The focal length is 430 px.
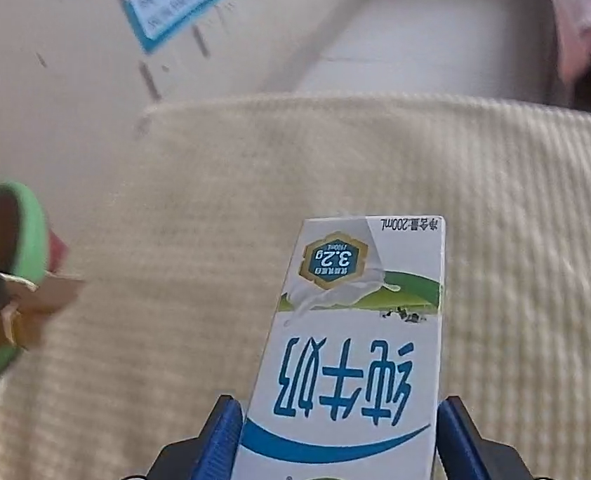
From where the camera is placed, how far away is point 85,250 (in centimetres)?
34.8

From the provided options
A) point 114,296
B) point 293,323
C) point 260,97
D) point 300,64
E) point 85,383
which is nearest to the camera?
point 293,323

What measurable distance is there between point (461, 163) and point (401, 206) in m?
0.063

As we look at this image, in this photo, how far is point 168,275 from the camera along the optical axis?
0.306 m

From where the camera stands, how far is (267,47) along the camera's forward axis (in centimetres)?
110.5

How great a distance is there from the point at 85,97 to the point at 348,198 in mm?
570

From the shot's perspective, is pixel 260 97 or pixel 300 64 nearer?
pixel 260 97

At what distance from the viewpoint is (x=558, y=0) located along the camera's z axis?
62.3 centimetres

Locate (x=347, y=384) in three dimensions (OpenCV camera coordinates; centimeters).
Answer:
(1.3, 3.7, 10.6)

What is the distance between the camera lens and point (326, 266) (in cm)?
13.7

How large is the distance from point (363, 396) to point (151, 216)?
11.50 inches

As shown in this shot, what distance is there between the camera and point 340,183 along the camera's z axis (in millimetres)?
323

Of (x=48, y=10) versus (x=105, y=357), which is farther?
(x=48, y=10)

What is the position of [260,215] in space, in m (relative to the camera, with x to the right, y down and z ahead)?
(-0.026, -0.019, 0.321)

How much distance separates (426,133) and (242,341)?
0.220 metres

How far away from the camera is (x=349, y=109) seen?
380mm

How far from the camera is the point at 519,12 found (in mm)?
1395

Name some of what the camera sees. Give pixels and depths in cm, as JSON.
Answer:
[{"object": "white milk carton", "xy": [347, 389], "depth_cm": 10.4}]
